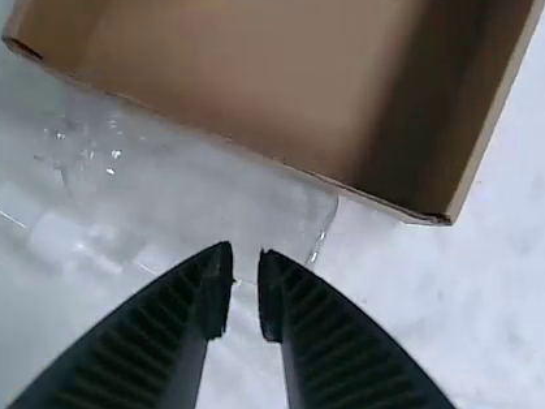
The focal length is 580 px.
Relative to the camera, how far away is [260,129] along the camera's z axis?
9.54 inches

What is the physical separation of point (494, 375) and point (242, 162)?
0.134 metres

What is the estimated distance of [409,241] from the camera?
240 millimetres

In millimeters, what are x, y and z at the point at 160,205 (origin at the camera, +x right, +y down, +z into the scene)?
(-46, 0, 242)

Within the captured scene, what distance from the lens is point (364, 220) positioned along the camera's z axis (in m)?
0.241

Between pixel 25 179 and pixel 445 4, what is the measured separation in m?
0.188

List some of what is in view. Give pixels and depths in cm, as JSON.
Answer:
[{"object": "cardboard box", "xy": [504, 85], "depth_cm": 18.9}]

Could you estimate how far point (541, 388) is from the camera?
0.774 ft

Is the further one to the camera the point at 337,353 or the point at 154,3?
the point at 154,3

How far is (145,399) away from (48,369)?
0.056ft

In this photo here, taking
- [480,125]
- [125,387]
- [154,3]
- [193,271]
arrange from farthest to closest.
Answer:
1. [154,3]
2. [480,125]
3. [193,271]
4. [125,387]

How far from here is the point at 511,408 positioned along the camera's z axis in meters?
0.236

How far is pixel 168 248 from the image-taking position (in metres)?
0.241

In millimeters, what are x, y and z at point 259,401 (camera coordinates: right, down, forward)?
(-5, 79, 236)

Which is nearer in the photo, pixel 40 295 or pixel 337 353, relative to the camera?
pixel 337 353

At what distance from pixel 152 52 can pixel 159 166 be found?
47 millimetres

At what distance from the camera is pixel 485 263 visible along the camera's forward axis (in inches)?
9.42

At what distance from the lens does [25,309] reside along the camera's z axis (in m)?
0.239
